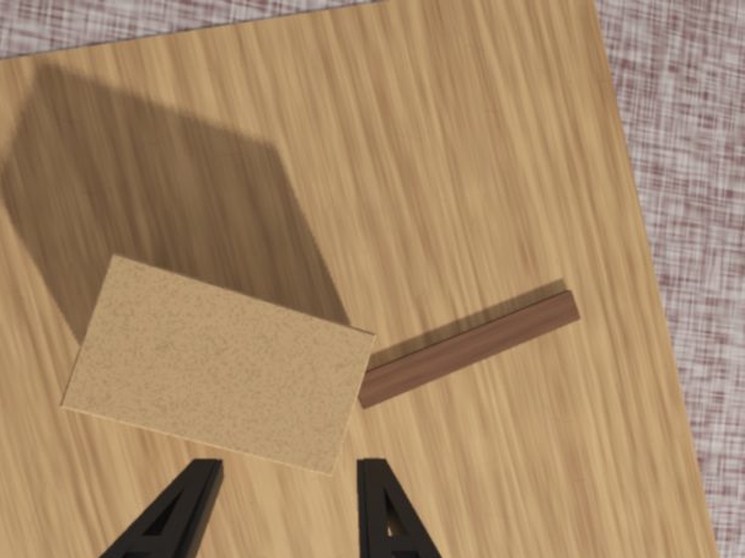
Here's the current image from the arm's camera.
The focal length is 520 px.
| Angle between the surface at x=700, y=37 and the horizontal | 0° |
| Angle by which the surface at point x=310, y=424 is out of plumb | 90° |
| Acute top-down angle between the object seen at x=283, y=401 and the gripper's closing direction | 17° |
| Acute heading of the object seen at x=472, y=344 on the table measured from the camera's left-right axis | 20° |
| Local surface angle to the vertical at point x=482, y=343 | 90° |
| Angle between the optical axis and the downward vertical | 13° |
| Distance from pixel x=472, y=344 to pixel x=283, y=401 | 93 mm |
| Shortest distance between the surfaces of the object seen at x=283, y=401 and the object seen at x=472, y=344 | 6 mm |
